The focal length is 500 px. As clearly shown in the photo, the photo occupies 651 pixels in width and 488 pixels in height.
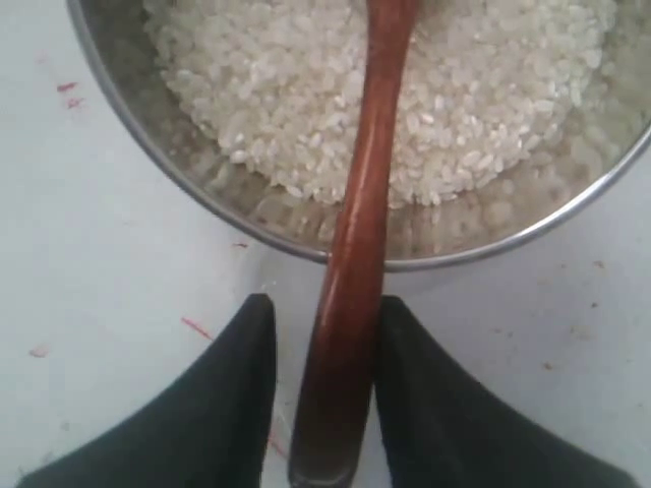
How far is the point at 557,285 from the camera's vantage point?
0.663 ft

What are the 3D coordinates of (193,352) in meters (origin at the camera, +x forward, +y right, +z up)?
(0.187, -0.048, -0.049)

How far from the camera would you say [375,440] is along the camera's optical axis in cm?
20.1

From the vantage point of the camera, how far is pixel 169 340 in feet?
0.61

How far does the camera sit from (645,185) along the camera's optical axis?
0.20m

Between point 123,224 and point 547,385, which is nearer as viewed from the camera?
point 123,224

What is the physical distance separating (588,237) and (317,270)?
0.11 m

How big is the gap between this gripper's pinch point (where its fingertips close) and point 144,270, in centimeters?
8.9

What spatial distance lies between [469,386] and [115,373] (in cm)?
14.5

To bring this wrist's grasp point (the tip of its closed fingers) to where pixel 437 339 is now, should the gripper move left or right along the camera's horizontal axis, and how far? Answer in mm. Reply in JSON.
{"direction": "right", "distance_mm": 46}

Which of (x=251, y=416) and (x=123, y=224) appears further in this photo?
(x=123, y=224)

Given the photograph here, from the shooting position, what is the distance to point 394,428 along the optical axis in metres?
0.10

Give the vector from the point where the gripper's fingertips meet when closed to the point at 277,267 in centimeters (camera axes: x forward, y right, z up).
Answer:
(6.6, -1.7, 1.4)

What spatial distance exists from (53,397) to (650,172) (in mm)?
242

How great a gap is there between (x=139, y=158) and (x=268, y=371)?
3.93 inches

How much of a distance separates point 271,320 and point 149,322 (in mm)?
92

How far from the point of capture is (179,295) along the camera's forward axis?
0.601 feet

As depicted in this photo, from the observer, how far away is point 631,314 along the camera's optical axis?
20.8 cm

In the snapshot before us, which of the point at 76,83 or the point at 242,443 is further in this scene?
the point at 76,83

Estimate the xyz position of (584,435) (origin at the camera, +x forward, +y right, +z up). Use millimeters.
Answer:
(214, 110, -91)

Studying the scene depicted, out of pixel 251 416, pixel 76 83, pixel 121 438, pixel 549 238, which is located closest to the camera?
pixel 121 438

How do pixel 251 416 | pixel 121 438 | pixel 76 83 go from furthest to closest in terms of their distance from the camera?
1. pixel 76 83
2. pixel 251 416
3. pixel 121 438

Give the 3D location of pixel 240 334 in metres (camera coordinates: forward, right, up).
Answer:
(0.098, -0.016, -0.022)

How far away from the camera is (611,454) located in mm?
217

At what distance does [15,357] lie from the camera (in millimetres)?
179

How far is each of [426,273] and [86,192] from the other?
12.7 centimetres

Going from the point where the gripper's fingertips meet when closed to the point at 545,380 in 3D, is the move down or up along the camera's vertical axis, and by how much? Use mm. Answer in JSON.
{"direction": "down", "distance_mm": 34}
